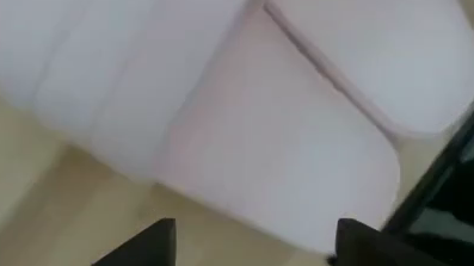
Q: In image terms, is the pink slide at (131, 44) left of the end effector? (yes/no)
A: yes
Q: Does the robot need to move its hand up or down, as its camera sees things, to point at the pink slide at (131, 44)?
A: up
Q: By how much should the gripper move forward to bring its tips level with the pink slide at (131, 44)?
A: 1.5 inches
